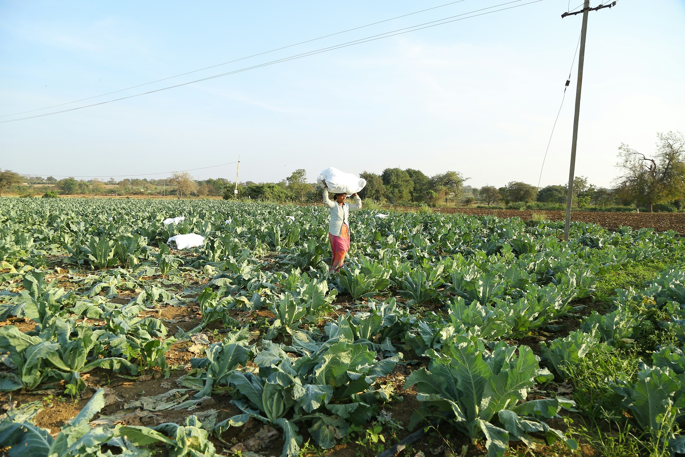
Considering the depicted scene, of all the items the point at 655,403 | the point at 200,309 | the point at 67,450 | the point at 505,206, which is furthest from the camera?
the point at 505,206

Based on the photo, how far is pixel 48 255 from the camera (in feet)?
23.1

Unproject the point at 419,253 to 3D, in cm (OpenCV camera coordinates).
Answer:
(171, 55, 738)

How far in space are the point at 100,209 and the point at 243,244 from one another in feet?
45.9

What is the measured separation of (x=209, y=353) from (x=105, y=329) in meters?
1.20

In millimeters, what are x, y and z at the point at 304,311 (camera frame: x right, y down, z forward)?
(-425, 935, 3764)

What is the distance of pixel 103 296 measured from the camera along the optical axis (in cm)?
466

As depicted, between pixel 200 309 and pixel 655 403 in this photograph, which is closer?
pixel 655 403

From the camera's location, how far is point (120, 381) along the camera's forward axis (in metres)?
2.75

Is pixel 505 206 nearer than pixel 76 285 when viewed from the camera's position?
No

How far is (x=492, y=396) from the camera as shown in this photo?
6.85 ft

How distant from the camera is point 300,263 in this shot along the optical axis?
694 centimetres

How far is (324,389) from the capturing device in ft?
7.21

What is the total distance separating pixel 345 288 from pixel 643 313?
12.7 ft

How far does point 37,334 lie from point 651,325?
243 inches

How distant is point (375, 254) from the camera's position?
25.0ft

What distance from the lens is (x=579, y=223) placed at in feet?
47.9

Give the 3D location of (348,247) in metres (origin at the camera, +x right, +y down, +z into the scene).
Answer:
(0.12, 0.37, 6.42)

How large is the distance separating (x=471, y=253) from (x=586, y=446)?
22.4 feet

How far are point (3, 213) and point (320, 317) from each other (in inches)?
612

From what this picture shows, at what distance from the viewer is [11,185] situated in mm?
53688

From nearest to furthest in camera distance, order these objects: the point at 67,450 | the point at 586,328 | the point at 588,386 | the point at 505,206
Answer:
the point at 67,450, the point at 588,386, the point at 586,328, the point at 505,206

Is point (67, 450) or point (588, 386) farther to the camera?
point (588, 386)
